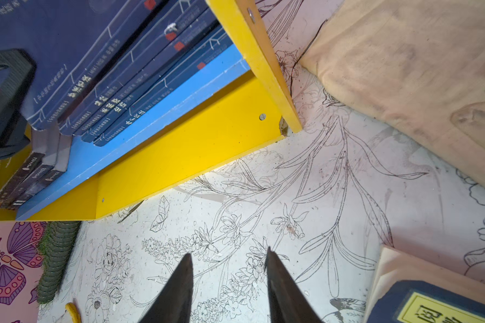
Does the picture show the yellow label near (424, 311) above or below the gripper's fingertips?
The yellow label near (424, 311) appears below the gripper's fingertips in the picture.
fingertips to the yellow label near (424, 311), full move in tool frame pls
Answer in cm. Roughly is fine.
The fingertips will meet the yellow label near (424, 311) after a gripper-frame move of 14 cm to the right, 6 cm down and 1 cm forward.
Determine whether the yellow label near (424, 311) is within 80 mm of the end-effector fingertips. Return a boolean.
false
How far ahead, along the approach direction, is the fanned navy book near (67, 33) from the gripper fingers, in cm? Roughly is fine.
The fanned navy book near (67, 33) is 10 cm ahead.
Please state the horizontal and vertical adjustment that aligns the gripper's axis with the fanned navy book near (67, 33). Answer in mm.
The alignment correction needed for the fanned navy book near (67, 33) in the gripper frame is 117 mm to the left and 104 mm up.
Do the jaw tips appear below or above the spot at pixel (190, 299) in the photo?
In the photo, the jaw tips are above the spot at pixel (190, 299).
